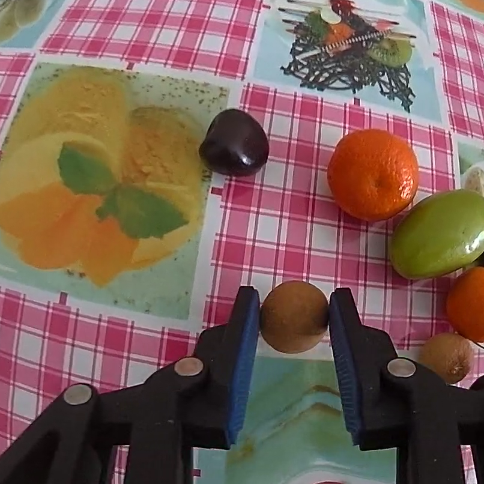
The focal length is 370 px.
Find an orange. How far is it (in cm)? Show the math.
Position in the image: (372, 171)
Endpoints: (373, 129), (373, 221)
Span in pixels = 221 − 129 = 92 px
Actual span ≈ 3.9 cm
Distance from the camera = focal length × actual span / span in pixels = 370 × 3.9 / 92 = 15.7 cm
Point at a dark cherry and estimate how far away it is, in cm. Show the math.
Position in the image: (235, 147)
Endpoints: (207, 131), (266, 159)
Span in pixels = √((266 − 207)² + (159 − 131)²) = 65 px
Actual span ≈ 2.8 cm
Distance from the camera = focal length × actual span / span in pixels = 370 × 2.8 / 65 = 15.9 cm
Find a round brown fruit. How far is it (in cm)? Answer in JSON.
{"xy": [295, 309], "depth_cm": 12.5}
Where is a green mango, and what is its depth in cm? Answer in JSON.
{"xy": [448, 228], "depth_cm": 14.7}
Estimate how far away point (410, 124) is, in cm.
20.1
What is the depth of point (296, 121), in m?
0.186
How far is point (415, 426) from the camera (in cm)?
6.1
